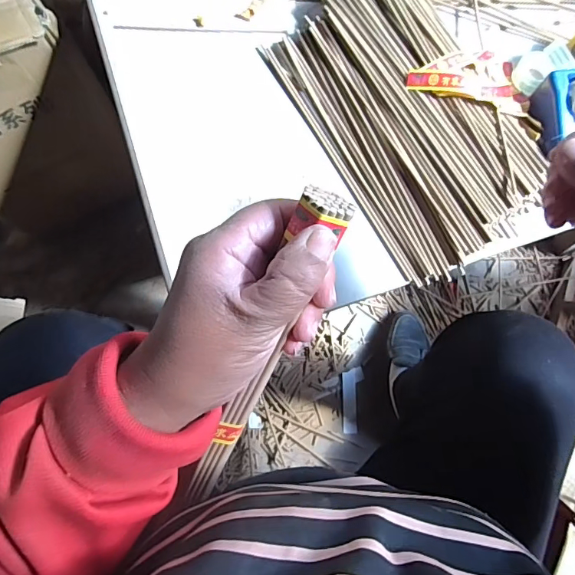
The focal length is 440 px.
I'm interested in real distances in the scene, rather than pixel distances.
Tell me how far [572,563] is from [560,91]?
20.58 inches

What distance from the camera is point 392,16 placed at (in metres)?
0.464

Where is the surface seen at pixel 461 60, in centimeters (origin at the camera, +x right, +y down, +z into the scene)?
(18.1, -23.5, 44.6)

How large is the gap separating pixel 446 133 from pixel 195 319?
36.2 centimetres

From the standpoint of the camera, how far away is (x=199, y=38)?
1.660 feet

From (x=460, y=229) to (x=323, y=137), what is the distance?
0.173 metres

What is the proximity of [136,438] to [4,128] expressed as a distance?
25.18 inches

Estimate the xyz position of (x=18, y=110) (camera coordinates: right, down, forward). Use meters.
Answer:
(-0.378, -0.252, 0.632)

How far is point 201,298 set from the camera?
183 mm

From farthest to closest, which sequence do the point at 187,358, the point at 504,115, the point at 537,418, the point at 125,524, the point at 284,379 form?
the point at 284,379 > the point at 504,115 > the point at 537,418 > the point at 125,524 > the point at 187,358

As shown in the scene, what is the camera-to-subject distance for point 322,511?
0.759 feet

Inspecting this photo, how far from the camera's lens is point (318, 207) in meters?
0.183

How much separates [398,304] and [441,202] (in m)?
0.456

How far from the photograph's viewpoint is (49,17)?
1.867 ft

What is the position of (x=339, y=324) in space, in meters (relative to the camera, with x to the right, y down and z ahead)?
(0.103, 0.070, 0.852)

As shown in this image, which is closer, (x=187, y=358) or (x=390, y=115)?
(x=187, y=358)

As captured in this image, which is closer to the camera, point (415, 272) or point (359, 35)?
point (415, 272)

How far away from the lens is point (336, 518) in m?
0.229

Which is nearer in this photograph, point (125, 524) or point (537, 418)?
point (125, 524)

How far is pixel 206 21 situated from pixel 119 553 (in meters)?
0.531

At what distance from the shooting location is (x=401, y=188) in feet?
1.450

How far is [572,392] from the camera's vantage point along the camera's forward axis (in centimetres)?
38.6

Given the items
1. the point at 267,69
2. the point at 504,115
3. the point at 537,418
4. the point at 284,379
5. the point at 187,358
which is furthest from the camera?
the point at 284,379
